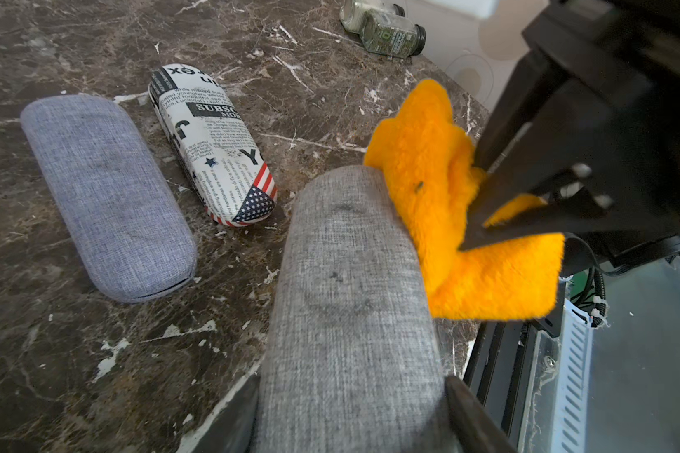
Query: I want to know how far the fluffy orange cloth seen at <499, 280> is from the grey eyeglass case seen at <125, 222>. [mm] No need to be exact. Just the number.
Result: 224
Query: Quick one: depth of the grey eyeglass case seen at <125, 222> (mm)? No need to be exact. Just the number.
Result: 174
Query: Tell me how far into the scene the fluffy orange cloth seen at <499, 280> sits, measured from the camera. [mm] No need to be exact. Just the number.
Result: 148
Query: Actual length of the grey eyeglass case seen at <125, 222>, please. [mm] No need to be exact. Just the number.
Result: 158
